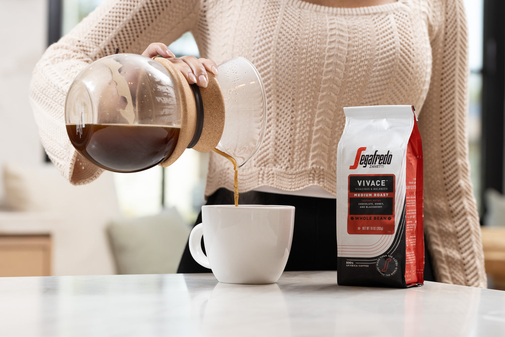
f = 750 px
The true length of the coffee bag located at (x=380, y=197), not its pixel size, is 8.9 inches.
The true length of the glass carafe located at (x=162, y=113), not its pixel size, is 9.1 inches.
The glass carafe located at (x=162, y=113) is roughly 4.9 inches across.
